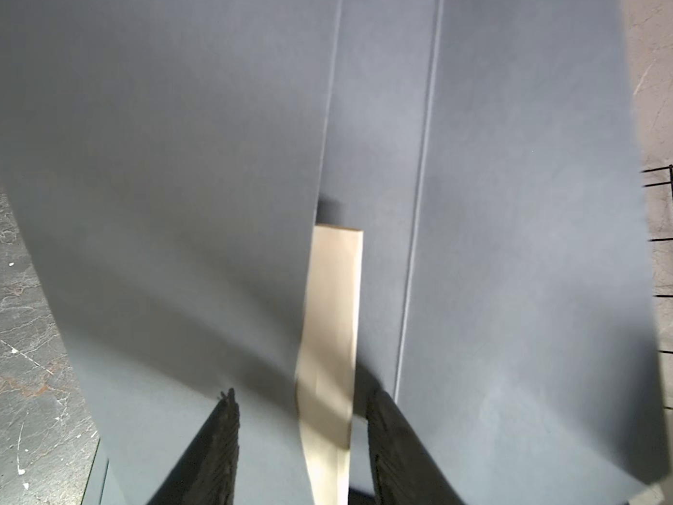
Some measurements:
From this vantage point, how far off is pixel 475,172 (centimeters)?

7.0 centimeters

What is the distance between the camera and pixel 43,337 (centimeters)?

26.8 centimeters

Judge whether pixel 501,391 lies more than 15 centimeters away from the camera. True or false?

false

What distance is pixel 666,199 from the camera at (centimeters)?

51.8 centimeters

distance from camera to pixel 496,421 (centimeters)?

9.8 centimeters

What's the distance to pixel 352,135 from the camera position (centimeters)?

6.6 centimeters

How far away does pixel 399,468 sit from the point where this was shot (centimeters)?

7.2 centimeters

